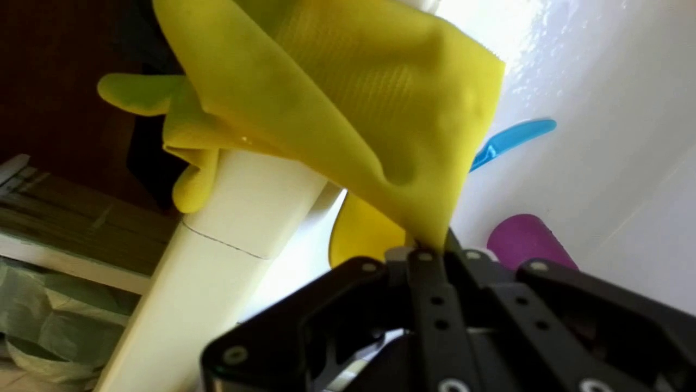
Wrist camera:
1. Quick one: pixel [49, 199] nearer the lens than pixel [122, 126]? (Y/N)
Y
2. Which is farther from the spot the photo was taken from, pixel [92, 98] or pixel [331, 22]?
pixel [92, 98]
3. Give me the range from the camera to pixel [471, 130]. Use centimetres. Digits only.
14.9
